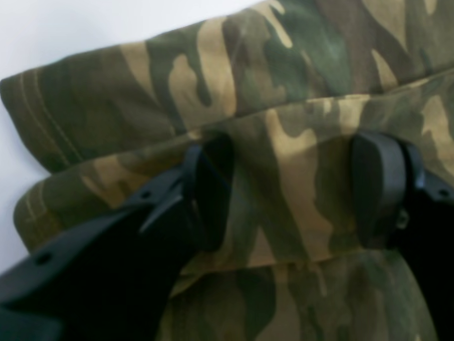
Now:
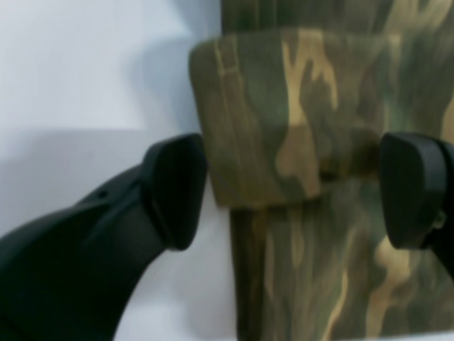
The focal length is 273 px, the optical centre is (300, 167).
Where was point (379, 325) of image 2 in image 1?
out of view
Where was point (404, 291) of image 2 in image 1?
out of view
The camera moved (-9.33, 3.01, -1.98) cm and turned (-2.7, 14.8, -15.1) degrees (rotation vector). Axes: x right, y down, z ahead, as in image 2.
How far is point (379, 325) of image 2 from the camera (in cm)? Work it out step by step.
In image 1: out of view, so can't triangulate
Depth ~ 12.5 cm
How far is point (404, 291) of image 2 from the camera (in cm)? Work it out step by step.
In image 1: out of view, so can't triangulate
Depth ~ 12.2 cm
